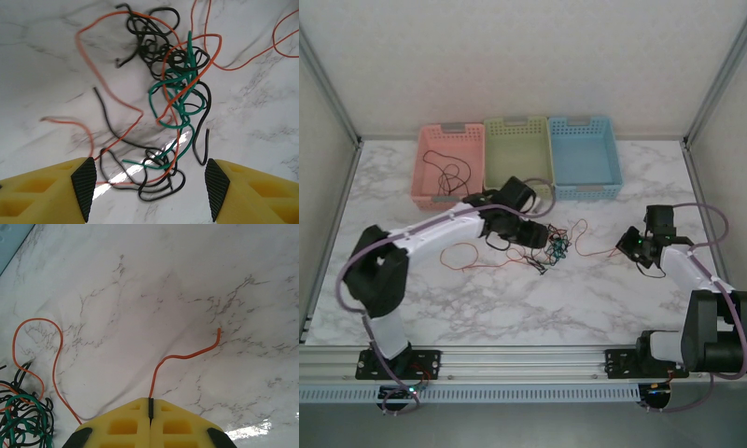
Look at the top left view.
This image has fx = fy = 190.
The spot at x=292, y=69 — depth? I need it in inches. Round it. approx. 10 in
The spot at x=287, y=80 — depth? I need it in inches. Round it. approx. 10 in
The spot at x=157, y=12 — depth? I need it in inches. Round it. approx. 7 in
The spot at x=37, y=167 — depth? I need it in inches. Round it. approx. 6 in
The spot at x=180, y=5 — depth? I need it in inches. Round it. approx. 7 in
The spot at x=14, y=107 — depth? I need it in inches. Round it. approx. 6 in
